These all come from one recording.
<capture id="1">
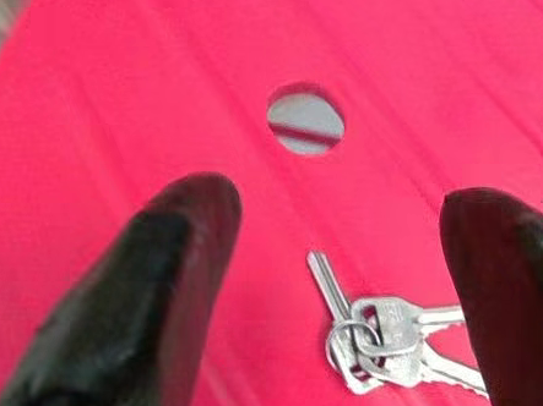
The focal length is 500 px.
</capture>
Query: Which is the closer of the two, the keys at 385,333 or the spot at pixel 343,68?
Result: keys at 385,333
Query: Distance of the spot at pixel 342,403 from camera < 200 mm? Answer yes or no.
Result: yes
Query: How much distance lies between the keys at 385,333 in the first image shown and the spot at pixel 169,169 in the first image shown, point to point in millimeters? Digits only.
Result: 91
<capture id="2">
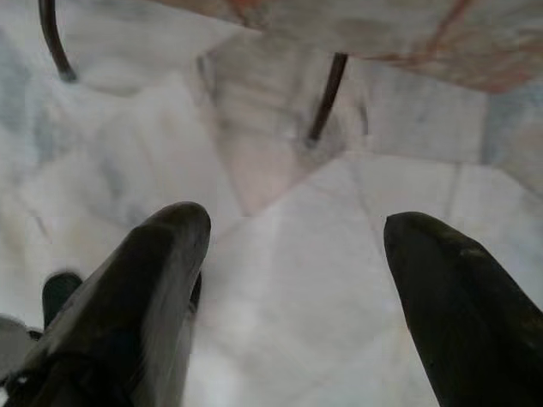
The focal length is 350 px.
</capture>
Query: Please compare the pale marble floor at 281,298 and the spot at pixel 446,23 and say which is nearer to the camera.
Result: spot at pixel 446,23
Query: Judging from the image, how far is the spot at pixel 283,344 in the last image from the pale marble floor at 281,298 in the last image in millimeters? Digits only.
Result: 80
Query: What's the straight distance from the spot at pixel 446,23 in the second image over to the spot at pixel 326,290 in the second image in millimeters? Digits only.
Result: 455
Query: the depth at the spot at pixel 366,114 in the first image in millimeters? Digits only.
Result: 184
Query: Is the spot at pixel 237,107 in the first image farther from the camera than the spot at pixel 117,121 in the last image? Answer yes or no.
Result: no
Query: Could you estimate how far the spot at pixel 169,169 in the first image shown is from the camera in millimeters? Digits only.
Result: 177
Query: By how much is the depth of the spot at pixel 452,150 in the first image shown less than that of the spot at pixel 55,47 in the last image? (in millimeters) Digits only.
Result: 359
